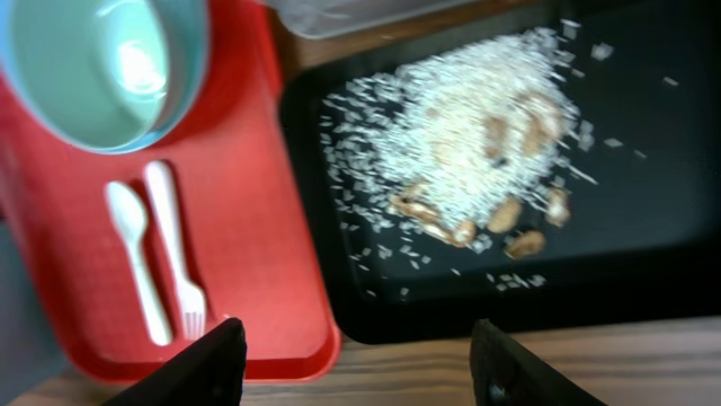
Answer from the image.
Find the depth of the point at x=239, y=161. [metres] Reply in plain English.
Depth: 0.278 m.

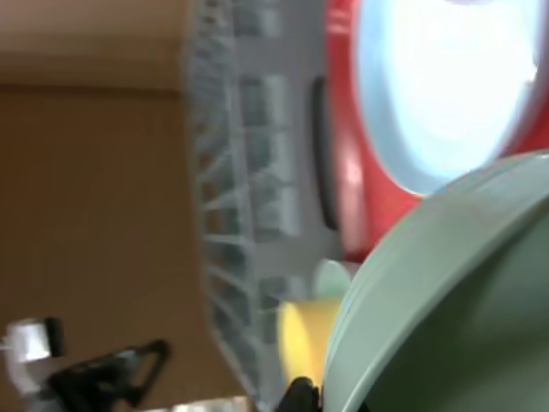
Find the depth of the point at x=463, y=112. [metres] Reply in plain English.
Depth: 0.267 m.

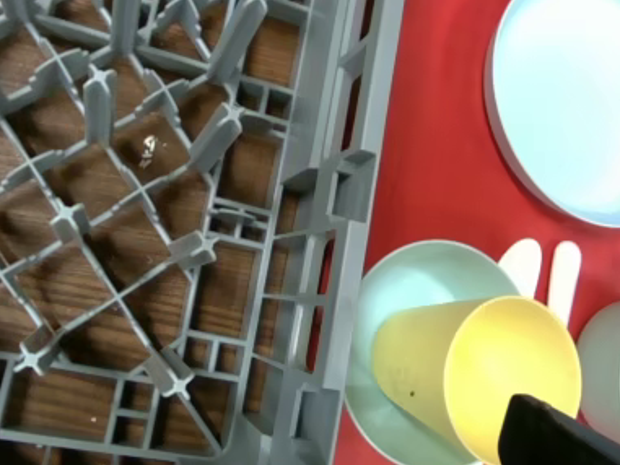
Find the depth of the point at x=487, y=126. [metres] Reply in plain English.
Depth: 0.366 m.

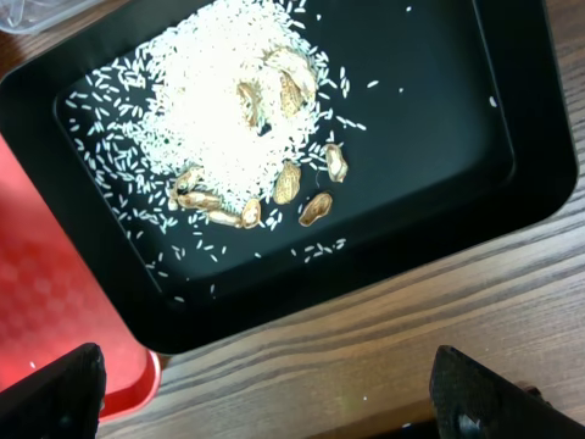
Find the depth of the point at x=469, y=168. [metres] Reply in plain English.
Depth: 0.247 m.

